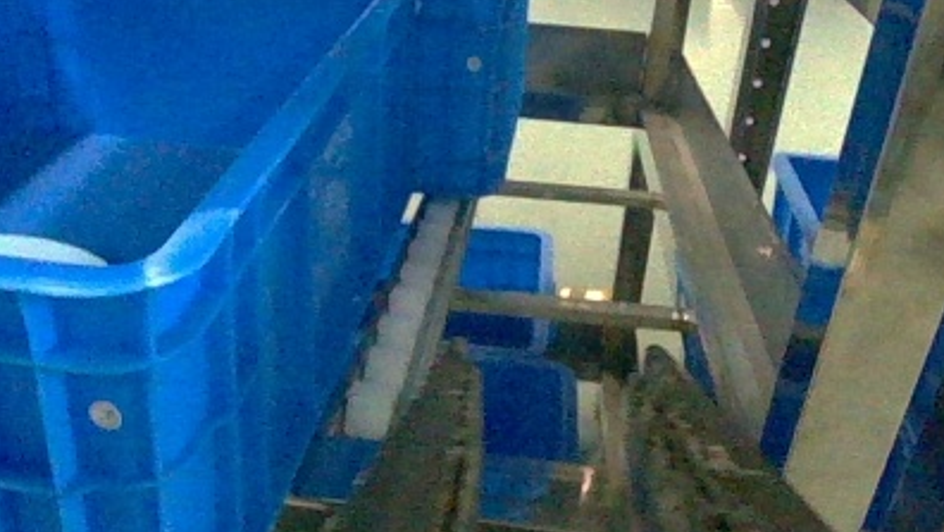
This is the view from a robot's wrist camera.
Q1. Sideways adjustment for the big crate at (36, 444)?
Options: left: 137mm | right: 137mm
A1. left: 137mm

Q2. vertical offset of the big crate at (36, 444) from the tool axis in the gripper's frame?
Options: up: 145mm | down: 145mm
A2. down: 145mm

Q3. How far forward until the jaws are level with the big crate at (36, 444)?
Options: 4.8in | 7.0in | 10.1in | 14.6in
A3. 4.8in

